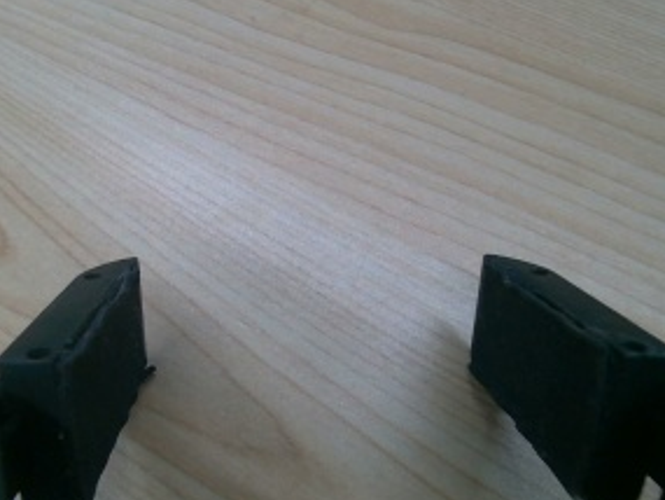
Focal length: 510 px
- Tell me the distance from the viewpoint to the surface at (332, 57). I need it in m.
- Maybe 0.154m.
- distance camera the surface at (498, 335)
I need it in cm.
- That's 8.8cm.
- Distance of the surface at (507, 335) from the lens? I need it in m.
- 0.086m, roughly.
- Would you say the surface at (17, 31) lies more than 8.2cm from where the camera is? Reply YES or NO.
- YES.
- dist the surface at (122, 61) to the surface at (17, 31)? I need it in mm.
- roughly 38mm
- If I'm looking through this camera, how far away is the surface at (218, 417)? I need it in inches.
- Estimated at 3.9in.
